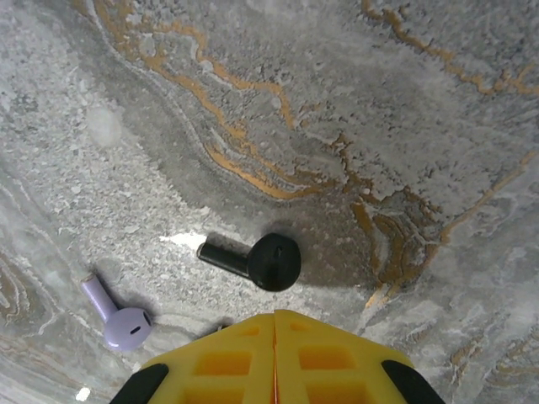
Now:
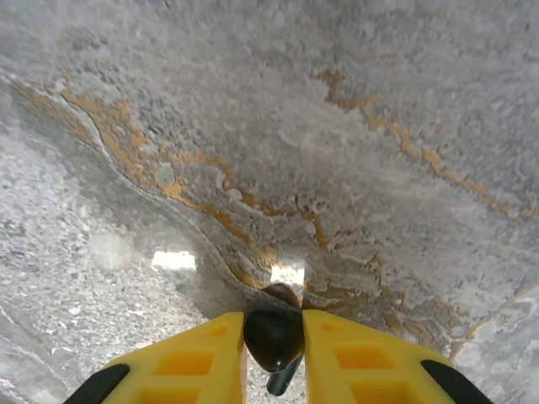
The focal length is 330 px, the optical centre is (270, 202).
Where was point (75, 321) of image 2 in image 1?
[76, 200]
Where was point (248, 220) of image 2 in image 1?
[219, 93]
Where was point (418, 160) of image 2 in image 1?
[380, 23]
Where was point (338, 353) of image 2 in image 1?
on the gripper
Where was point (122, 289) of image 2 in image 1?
[113, 168]
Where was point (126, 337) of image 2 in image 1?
[117, 220]
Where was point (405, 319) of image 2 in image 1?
[374, 213]
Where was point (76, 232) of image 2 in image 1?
[76, 107]
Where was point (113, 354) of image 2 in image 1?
[106, 239]
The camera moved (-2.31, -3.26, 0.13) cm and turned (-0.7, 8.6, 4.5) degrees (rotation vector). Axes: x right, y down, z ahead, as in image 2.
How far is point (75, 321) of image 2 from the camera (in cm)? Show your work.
Same point in image 1: (76, 200)
Lens distortion: small
Without the rotation = (76, 200) rotated by (0.7, -8.6, -4.5) degrees = (3, 215)
Parallax in y = 215 - 321 = -106 px
Pixels from centre = 215 - 202 = 13 px
Depth = (focal length * move down - pixels from centre * move ahead) / parallax = (330 * (-3.26) - 13 * 0.13) / (-106) = (-1075.8 - 1.69) / (-106) = -1077.49 / (-106) = 10.2 cm
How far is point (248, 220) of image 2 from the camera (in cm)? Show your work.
Same point in image 1: (219, 93)
Lens distortion: small
Without the rotation = (219, 93) rotated by (0.7, -8.6, -4.5) degrees = (157, 91)
Parallax in y = 91 - 220 = -129 px
Pixels from centre = 91 - 202 = -111 px
Depth = (focal length * move down - pixels from centre * move ahead) / parallax = (330 * (-3.26) - (-111) * 0.13) / (-129) = (-1075.8 - (-14.43)) / (-129) = -1061.37 / (-129) = 8.2 cm
